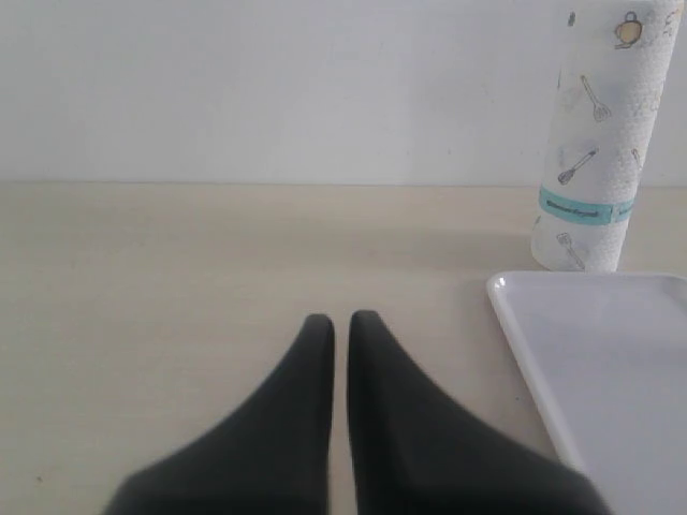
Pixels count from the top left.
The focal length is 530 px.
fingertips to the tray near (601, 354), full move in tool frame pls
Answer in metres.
The gripper should go 0.197m to the right, 0.158m down and 0.249m forward.

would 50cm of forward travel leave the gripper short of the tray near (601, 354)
no

